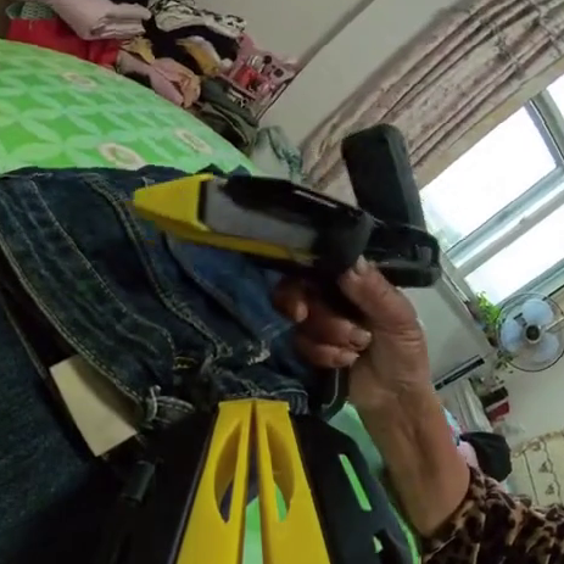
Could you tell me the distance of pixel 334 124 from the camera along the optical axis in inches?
70.56

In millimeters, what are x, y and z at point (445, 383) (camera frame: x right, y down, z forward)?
(1244, 671, 2370)

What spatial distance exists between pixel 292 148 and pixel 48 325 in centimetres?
192.0

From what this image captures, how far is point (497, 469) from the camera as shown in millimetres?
1292

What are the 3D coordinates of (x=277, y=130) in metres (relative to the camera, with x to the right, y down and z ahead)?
(-0.007, -0.831, 1.857)

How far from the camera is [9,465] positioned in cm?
10.0

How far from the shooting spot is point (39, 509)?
96 mm

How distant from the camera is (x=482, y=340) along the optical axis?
93.65 inches

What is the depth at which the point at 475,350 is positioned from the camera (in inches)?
94.90

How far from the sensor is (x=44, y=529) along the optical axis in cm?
9.2

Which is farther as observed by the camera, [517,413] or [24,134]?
[517,413]

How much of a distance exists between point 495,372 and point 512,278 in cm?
77.3

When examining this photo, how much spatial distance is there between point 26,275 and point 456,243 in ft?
9.174

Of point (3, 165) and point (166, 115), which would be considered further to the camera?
point (166, 115)

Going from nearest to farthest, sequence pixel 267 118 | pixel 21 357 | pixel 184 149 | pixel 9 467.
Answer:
1. pixel 9 467
2. pixel 21 357
3. pixel 184 149
4. pixel 267 118

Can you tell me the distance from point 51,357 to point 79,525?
8.7 centimetres

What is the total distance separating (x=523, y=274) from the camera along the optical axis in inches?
99.78

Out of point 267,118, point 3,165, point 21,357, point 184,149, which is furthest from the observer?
point 267,118

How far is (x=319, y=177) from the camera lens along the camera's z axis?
1.882 m

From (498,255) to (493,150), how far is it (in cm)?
79.0

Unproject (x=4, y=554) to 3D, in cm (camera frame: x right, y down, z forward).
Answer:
(-10.9, 9.6, 7.3)

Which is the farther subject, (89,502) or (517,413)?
(517,413)

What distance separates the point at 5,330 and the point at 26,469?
0.247ft
